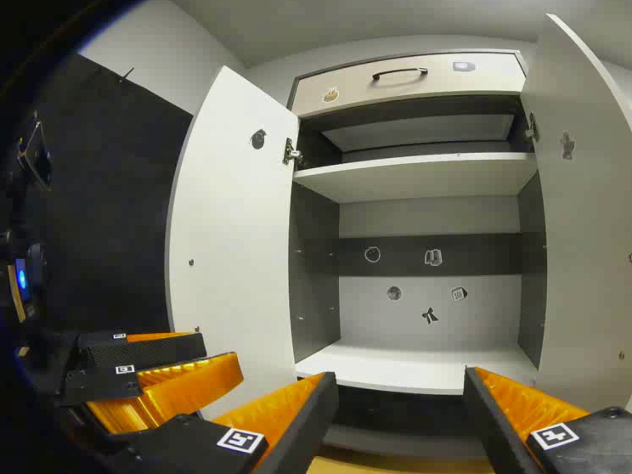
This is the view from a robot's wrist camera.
Operator: Depth reading at pixel (458, 99)?
a: 85.3 cm
b: 45.2 cm
Robot: b
Operator: distance from camera to the open shoe cabinet at (414, 369)?
a: 217.6 cm
b: 45.2 cm
c: 128.8 cm
d: 76.3 cm
Robot: b
Operator: Estimate the extra distance from the camera to pixel (455, 344) compared with pixel (581, 237).
a: 74.7 cm
b: 154.9 cm
c: 36.0 cm
d: 321.4 cm
Robot: c
Operator: which of pixel (393, 410) and pixel (583, 289) does the camera see from farther away
a: pixel (583, 289)
b: pixel (393, 410)
Robot: b
